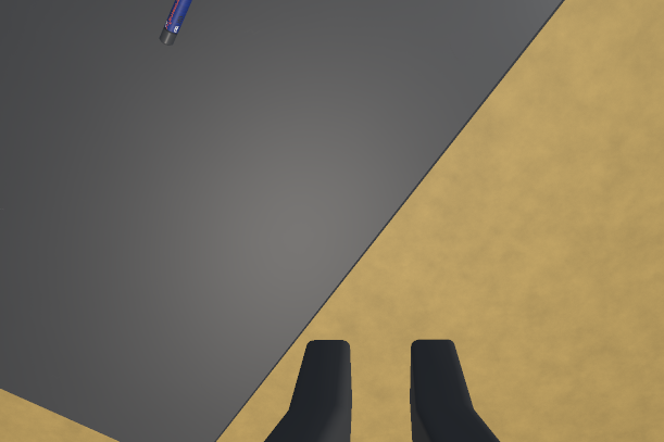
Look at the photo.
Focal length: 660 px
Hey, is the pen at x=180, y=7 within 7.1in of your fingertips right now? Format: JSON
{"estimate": false}
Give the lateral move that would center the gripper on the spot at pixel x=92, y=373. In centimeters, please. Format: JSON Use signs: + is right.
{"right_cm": -22.2}
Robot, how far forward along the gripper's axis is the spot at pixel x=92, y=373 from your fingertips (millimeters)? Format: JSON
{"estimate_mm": 267}
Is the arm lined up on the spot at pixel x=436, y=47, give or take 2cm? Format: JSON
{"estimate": false}
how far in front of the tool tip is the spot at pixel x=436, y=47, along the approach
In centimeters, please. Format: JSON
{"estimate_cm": 27.2}
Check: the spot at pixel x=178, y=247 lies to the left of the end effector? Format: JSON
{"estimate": true}
